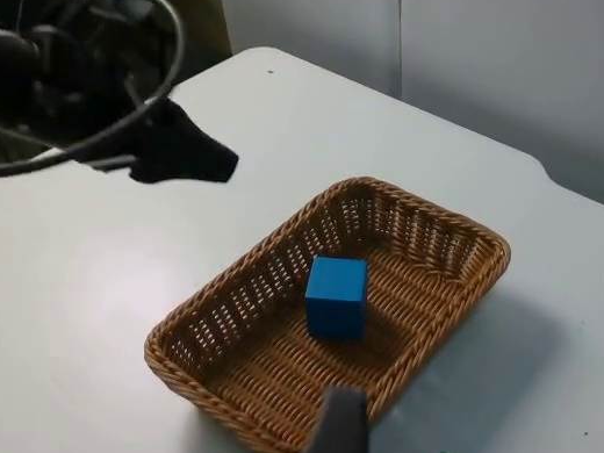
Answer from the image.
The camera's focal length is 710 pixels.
camera depth of the surface at [132, 356] (centimetres) = 66
the surface at [221, 93] distance from viewpoint (centimetres) = 101
line length the surface at [209, 156] to the surface at [132, 356] (centimetres) = 26
measured distance the surface at [457, 333] to the surface at [221, 93] (centimetres) = 53
the surface at [438, 232] ↔ the surface at [382, 300] distance (centimetres) = 8
depth reading for the surface at [209, 156] (centimetres) = 49
